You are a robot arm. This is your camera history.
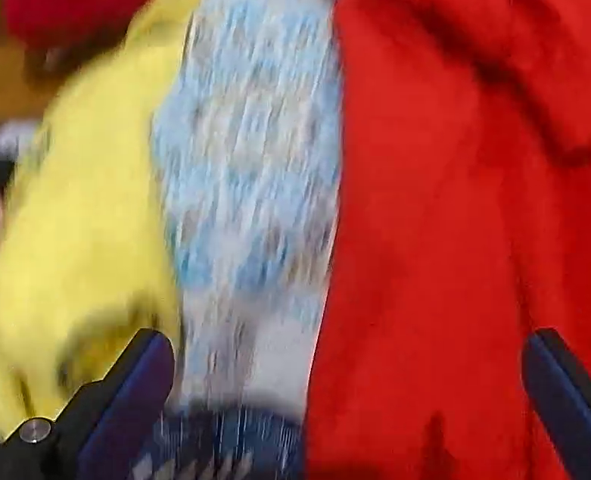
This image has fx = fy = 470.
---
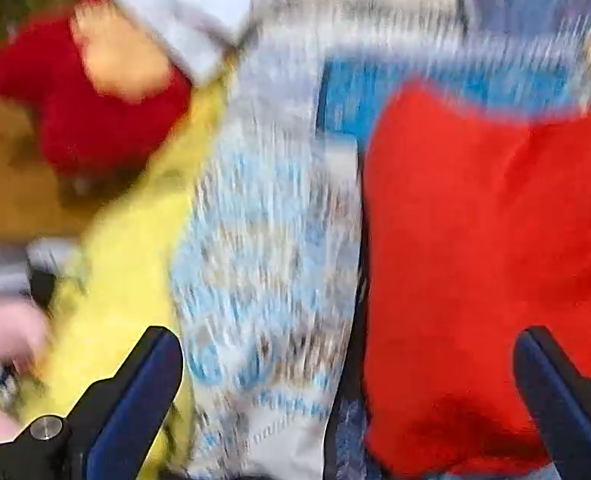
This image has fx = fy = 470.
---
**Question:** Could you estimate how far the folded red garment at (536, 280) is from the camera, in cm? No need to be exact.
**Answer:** Around 25 cm

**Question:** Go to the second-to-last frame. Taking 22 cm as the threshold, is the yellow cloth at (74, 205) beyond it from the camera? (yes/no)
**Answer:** No

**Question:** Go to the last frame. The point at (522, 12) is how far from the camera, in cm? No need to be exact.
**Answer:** Around 51 cm

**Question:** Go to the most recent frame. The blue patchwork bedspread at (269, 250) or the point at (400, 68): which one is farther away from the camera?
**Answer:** The point at (400, 68)

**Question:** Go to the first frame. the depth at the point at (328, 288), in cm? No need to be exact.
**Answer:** Around 20 cm

